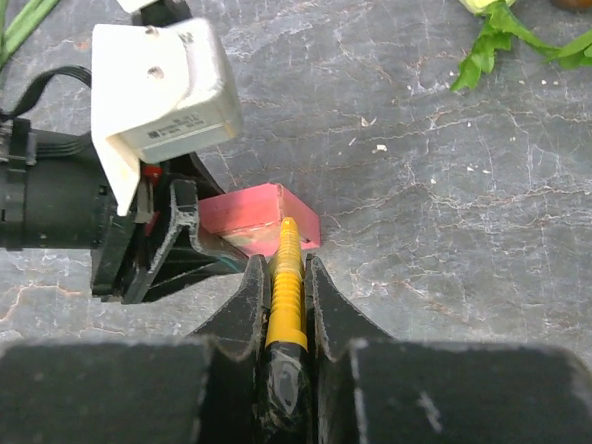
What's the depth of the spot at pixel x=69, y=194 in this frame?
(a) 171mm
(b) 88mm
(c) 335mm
a

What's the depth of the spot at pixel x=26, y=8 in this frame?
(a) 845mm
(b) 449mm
b

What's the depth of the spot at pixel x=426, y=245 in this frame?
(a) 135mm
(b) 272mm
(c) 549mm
b

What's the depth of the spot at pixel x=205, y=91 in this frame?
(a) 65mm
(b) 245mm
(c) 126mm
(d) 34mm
c

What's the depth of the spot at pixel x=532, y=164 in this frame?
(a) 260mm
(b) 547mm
a

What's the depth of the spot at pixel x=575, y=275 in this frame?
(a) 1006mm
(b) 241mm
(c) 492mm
b

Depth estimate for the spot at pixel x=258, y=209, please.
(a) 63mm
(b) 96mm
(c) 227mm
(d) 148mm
c

